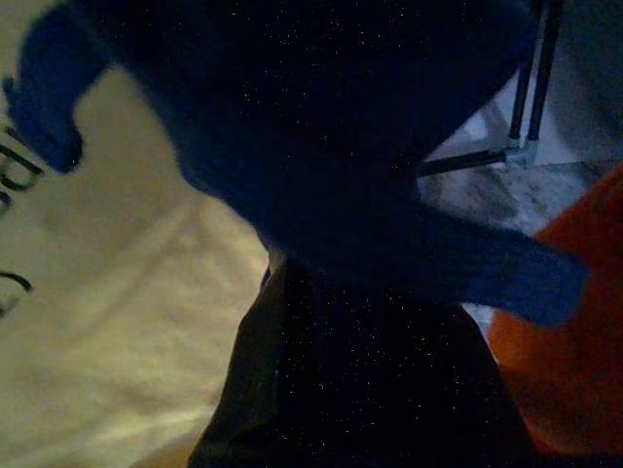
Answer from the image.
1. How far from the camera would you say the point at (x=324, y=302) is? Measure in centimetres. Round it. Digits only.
6
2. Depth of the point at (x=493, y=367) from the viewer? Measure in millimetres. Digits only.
61
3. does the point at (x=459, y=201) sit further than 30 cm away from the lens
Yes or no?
Yes.
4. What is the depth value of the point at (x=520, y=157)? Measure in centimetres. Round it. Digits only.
73
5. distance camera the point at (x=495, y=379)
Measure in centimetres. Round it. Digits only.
6
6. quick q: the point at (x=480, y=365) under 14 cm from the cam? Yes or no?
Yes.
